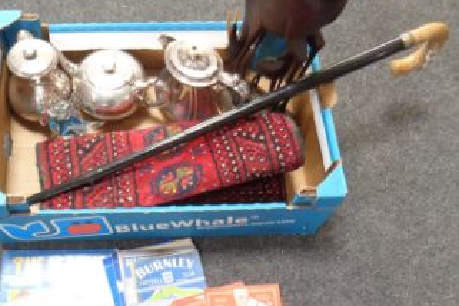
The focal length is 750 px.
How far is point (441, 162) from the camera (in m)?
1.44
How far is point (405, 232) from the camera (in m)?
1.38
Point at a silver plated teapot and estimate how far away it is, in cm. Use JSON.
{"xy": [37, 82], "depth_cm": 127.1}
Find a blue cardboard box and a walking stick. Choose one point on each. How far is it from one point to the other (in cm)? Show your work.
Blue cardboard box: at (149, 222), depth ≈ 123.0 cm
Walking stick: at (275, 97), depth ≈ 119.4 cm
Gap in the image plane ≈ 28.2 cm
Depth gap = 123.0 - 119.4 = 3.6 cm
Total distance = sqrt(gap in the image plane^2 + depth gap^2) = sqrt(28.2^2 + 3.6^2) = 28.4 cm
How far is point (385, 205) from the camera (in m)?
1.40
